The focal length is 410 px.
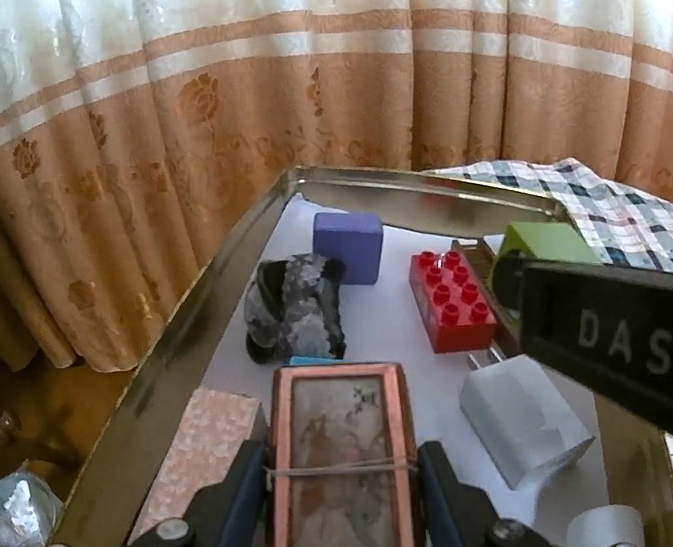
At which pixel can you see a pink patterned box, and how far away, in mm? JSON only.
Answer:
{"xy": [213, 446], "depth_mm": 115}

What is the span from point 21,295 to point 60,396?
0.314 metres

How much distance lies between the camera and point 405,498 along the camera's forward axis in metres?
0.091

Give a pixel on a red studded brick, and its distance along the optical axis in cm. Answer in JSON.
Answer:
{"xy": [452, 301], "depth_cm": 20.6}

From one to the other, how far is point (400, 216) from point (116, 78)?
1.822 feet

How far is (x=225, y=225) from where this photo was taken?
70.8cm

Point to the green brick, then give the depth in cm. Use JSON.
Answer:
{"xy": [546, 242], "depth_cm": 13.4}

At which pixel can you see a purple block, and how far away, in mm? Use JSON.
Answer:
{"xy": [348, 247], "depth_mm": 229}

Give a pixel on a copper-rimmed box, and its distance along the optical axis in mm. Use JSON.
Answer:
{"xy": [345, 479], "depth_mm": 97}

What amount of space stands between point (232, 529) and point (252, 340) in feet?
0.433

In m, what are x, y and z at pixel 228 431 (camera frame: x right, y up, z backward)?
(-0.035, -0.049, -0.119)

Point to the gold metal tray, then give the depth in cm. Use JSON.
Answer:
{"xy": [192, 319], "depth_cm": 17.7}

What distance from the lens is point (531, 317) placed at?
6.2 cm

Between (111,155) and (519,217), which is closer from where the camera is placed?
(519,217)

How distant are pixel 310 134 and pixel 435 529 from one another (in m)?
0.548

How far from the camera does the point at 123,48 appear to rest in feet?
1.706

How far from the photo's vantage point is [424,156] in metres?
0.602

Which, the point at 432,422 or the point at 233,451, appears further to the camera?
the point at 432,422

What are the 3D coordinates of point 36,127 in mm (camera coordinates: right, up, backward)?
(-566, 313, -597)

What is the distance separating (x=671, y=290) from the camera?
36mm

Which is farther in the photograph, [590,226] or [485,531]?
[590,226]

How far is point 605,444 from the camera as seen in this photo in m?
0.143

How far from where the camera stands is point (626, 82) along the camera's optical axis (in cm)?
42.2
